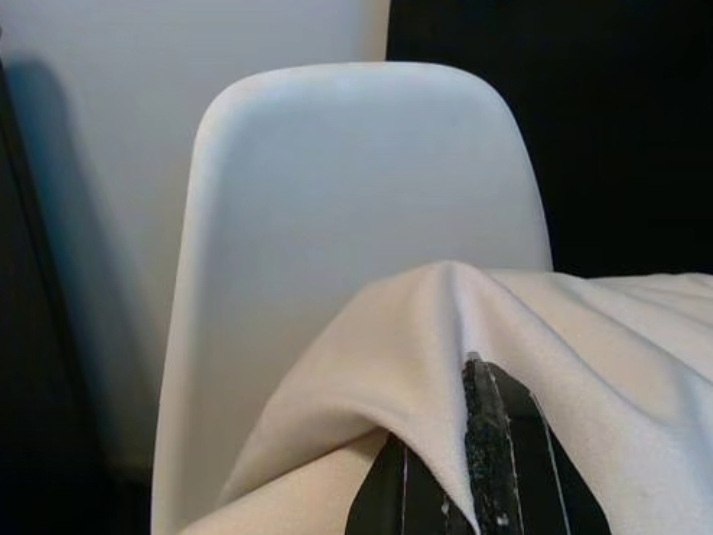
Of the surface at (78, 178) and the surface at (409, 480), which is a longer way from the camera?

the surface at (78, 178)

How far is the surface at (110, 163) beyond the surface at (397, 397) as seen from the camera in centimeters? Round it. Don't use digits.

fifty-seven centimetres

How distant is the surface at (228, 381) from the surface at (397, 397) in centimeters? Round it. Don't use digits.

thirty-one centimetres

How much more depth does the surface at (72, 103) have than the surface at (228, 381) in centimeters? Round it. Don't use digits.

twenty-four centimetres

